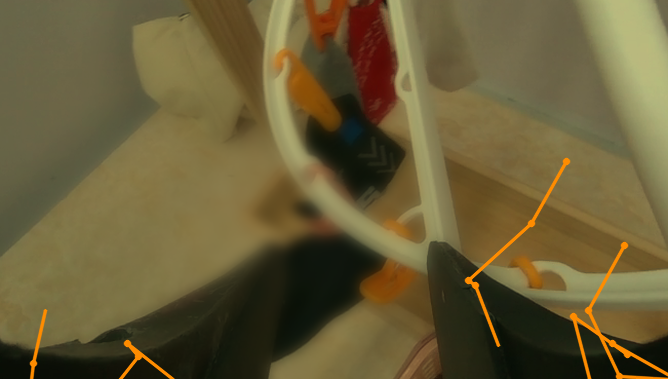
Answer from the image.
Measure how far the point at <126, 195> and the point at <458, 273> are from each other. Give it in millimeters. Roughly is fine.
712 mm
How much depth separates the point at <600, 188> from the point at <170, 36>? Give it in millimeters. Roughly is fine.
98 mm
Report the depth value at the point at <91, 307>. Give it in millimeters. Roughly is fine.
642 mm
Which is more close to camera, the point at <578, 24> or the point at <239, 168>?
The point at <578, 24>
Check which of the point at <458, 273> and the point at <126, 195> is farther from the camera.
The point at <126, 195>
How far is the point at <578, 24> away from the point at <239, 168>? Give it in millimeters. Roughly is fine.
524 mm
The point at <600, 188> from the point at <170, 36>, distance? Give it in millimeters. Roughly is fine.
675 mm
